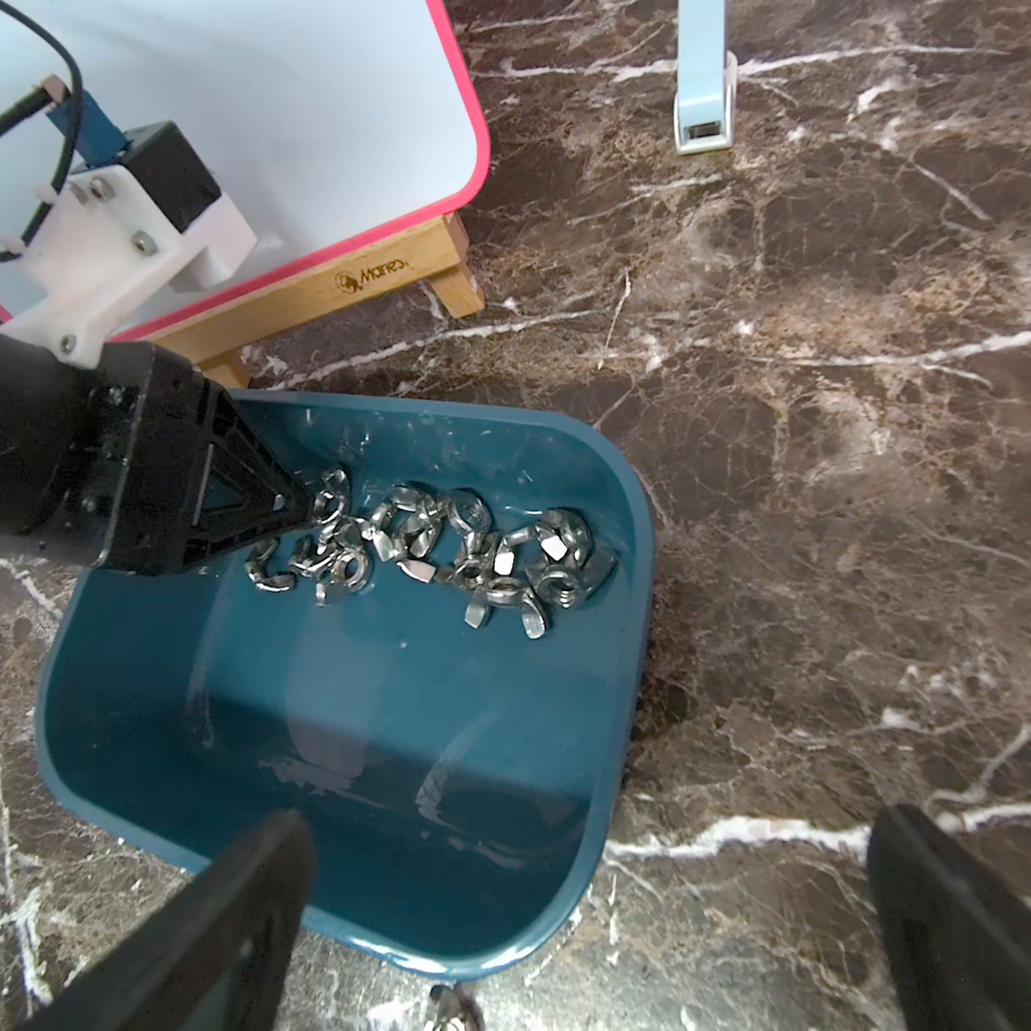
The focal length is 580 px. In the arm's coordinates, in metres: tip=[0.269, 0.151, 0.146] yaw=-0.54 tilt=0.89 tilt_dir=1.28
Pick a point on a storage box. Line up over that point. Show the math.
Storage box: at (343, 757)
Going straight down, the gripper lands at: (687, 806)
Error right in the image ≈ -0.150 m
Error up in the image ≈ 0.015 m
Image right, in the arm's axes = (cos(yaw), sin(yaw)) = (cos(-0.54), sin(-0.54)) = (0.858, -0.514)
Image up, in the arm's axes = (-sin(yaw), cos(yaw)) = (0.514, 0.858)
Move = error right × image right + error up × image up = -0.150 × (0.858, -0.514) + 0.015 × (0.514, 0.858) = (-0.121, 0.090) m
New position = tip + move = (0.269, 0.151) + (-0.121, 0.090) = (0.148, 0.241) m
Distance to move = √((-0.121)² + 0.090²) = 0.151 m
Already lined up (within 0.02 m)? 0.151 ≥ 0.02, so no
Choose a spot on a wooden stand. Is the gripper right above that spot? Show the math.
Wooden stand: at (333, 287)
Going straight down, the gripper lands at: (687, 806)
Error right in the image ≈ -0.147 m
Error up in the image ≈ 0.210 m
Image right, in the arm's axes = (cos(yaw), sin(yaw)) = (cos(-0.54), sin(-0.54)) = (0.858, -0.514)
Image up, in the arm's axes = (-sin(yaw), cos(yaw)) = (0.514, 0.858)
Move = error right × image right + error up × image up = -0.147 × (0.858, -0.514) + 0.210 × (0.514, 0.858) = (-0.018, 0.256) m
New position = tip + move = (0.269, 0.151) + (-0.018, 0.256) = (0.251, 0.407) m
Distance to move = √((-0.018)² + 0.256²) = 0.257 m
Lined up (within 0.02 m)? 0.257 ≥ 0.02, so no
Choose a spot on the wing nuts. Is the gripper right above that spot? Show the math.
Wing nuts: at (505, 561)
Going straight down, the gripper lands at: (687, 806)
Error right in the image ≈ -0.073 m
Error up in the image ≈ 0.091 m
Image right, in the arm's axes = (cos(yaw), sin(yaw)) = (cos(-0.54), sin(-0.54)) = (0.858, -0.514)
Image up, in the arm's axes = (-sin(yaw), cos(yaw)) = (0.514, 0.858)
Move = error right × image right + error up × image up = -0.073 × (0.858, -0.514) + 0.091 × (0.514, 0.858) = (-0.016, 0.116) m
New position = tip + move = (0.269, 0.151) + (-0.016, 0.116) = (0.253, 0.267) m
Distance to move = √((-0.016)² + 0.116²) = 0.117 m
Lined up (within 0.02 m)? 0.117 ≥ 0.02, so no
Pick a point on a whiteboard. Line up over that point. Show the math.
Whiteboard: at (251, 117)
Going straight down, the gripper lands at: (687, 806)
Error right in the image ≈ -0.155 m
Error up in the image ≈ 0.252 m
Image right, in the arm's axes = (cos(yaw), sin(yaw)) = (cos(-0.54), sin(-0.54)) = (0.858, -0.514)
Image up, in the arm's axes = (-sin(yaw), cos(yaw)) = (0.514, 0.858)
Move = error right × image right + error up × image up = -0.155 × (0.858, -0.514) + 0.252 × (0.514, 0.858) = (-0.003, 0.296) m
New position = tip + move = (0.269, 0.151) + (-0.003, 0.296) = (0.266, 0.447) m
Distance to move = √((-0.003)² + 0.296²) = 0.296 m
Already lined up (within 0.02 m)? 0.296 ≥ 0.02, so no
